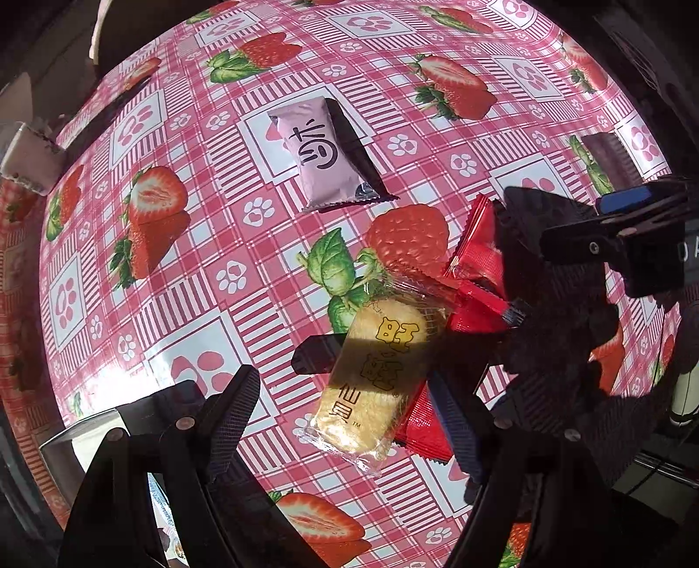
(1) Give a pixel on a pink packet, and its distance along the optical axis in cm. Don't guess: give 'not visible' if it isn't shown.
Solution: (325, 155), 12.9 cm
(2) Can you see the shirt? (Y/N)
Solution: N
